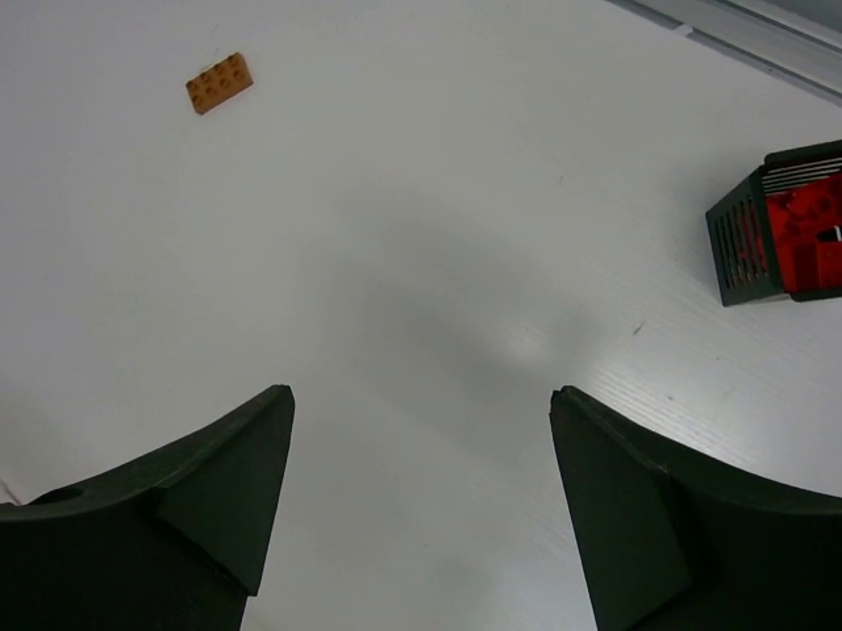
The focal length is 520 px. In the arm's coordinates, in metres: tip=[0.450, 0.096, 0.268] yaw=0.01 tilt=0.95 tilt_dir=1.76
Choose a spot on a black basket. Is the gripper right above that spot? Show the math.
Black basket: at (738, 220)
Spot straight below the gripper: (508, 373)
Error right in the picture ≈ 0.155 m
Error up in the picture ≈ 0.098 m
Picture right, in the arm's axes = (cos(yaw), sin(yaw)) = (cos(0.01), sin(0.01)) = (1.000, 0.010)
Picture up, in the arm's axes = (-sin(yaw), cos(yaw)) = (-0.010, 1.000)
Move = error right × picture right + error up × picture up = 0.155 × (1.000, 0.010) + 0.098 × (-0.010, 1.000) = (0.154, 0.100) m
Target = tip + move = (0.450, 0.096) + (0.154, 0.100) = (0.604, 0.196) m
Distance to move = √(0.154² + 0.100²) = 0.184 m
Lined up (within 0.02 m)? 0.184 ≥ 0.02, so no
